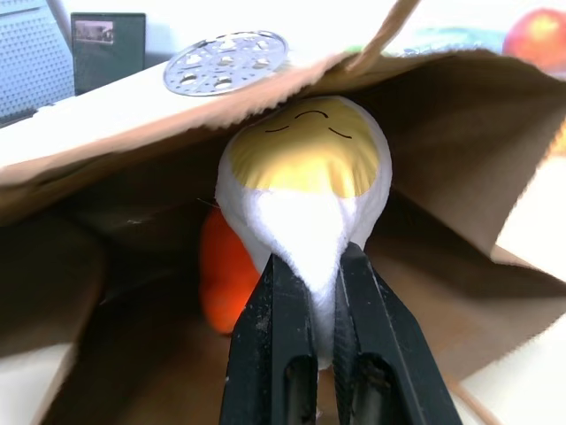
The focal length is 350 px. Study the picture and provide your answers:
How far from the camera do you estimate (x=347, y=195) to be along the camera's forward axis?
8.2 centimetres

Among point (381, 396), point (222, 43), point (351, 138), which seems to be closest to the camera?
point (381, 396)

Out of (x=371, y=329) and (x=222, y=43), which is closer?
(x=371, y=329)

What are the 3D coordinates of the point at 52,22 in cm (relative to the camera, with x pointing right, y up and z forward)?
(-56.7, 47.7, 87.2)

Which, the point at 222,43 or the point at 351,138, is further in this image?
the point at 222,43

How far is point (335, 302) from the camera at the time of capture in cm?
7.2

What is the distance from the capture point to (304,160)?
8.4cm

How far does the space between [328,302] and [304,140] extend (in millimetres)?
41

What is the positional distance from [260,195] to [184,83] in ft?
1.790

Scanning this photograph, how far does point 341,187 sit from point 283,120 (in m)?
0.029

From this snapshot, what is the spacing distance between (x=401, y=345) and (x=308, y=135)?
0.054m

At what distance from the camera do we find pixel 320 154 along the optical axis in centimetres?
8.5

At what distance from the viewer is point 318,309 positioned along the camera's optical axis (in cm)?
7.2

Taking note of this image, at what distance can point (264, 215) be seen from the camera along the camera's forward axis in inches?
3.19

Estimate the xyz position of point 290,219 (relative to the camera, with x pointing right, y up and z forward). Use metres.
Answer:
(0.003, -0.002, 0.078)

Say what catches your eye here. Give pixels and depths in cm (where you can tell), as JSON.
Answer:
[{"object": "orange carrot plush", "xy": [226, 270]}, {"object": "cream-white egg plush", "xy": [305, 173], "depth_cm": 8.2}]

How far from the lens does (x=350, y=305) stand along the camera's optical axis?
0.217 ft

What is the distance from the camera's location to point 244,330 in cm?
6.5
